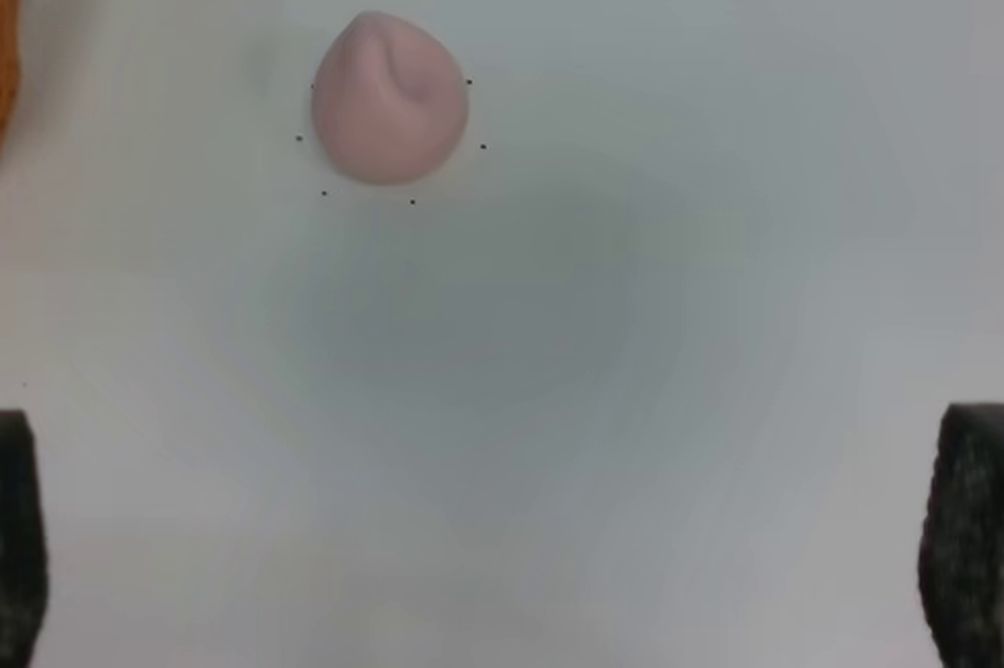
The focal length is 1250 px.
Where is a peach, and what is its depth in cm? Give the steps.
Position in the image: (390, 102)
Endpoints: (352, 178), (426, 31)
Span in pixels = √((426 − 352)² + (178 − 31)²) = 165 px
Actual span ≈ 6.7 cm
Distance = focal length × actual span / span in pixels = 1250 × 6.7 / 165 = 50.8 cm
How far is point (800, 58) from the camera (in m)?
0.524
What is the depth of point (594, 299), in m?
0.450
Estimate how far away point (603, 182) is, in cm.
48.6
